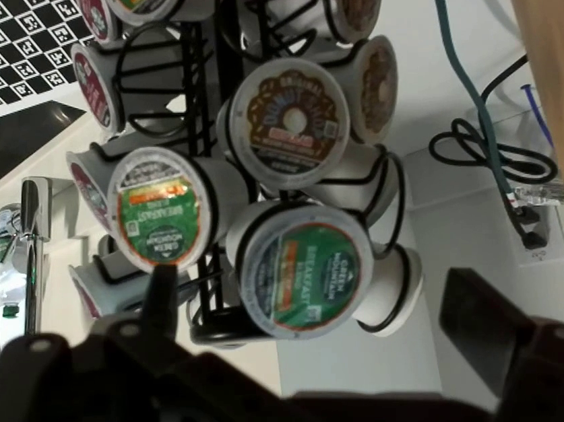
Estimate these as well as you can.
**Question:** Does the left half of the photo contain more or less of the white cup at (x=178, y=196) than the right half?
**Answer:** more

**Question:** Which side of the photo is the white cup not on, left or right?
**Answer:** right

